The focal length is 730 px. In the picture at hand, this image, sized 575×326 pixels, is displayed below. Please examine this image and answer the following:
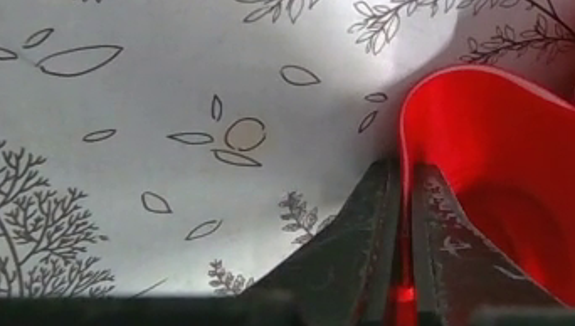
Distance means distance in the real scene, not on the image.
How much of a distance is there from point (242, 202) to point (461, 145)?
4.7 centimetres

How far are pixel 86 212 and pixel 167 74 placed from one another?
1.10 inches

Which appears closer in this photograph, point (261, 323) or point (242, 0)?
point (261, 323)

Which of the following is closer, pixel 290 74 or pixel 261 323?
pixel 261 323

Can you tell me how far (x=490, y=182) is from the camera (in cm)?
15.9

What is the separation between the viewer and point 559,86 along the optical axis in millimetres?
156

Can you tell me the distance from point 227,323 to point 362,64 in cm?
10.1

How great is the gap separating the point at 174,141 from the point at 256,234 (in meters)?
0.031

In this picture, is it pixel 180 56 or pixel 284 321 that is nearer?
pixel 284 321

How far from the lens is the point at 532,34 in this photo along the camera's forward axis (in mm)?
143

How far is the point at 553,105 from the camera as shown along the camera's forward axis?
136 millimetres

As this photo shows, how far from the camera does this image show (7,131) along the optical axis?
0.374 ft

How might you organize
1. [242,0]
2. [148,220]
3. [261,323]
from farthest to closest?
[148,220] → [242,0] → [261,323]

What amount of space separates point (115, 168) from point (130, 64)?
0.020 m

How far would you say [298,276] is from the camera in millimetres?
86

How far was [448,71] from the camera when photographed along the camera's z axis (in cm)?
13.6

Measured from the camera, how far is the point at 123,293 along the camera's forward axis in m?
0.143

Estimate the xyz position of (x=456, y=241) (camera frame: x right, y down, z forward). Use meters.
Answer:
(0.023, 0.010, 0.095)

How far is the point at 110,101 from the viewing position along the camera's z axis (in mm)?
117

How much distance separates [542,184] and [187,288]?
0.076 metres

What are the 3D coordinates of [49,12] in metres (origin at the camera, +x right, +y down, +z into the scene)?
(-0.032, -0.021, 0.105)

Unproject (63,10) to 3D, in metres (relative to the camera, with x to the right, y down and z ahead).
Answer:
(-0.031, -0.021, 0.105)

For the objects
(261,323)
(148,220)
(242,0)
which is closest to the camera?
(261,323)
